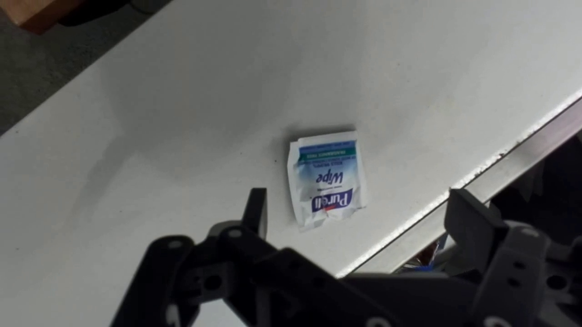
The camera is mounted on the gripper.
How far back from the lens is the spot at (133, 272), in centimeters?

21.4 centimeters

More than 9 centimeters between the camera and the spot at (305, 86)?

yes

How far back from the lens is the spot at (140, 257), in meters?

0.213 meters

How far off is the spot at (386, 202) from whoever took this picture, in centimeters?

21.9 centimeters

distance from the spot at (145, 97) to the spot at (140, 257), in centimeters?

10.1 centimeters

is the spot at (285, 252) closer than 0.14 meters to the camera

yes

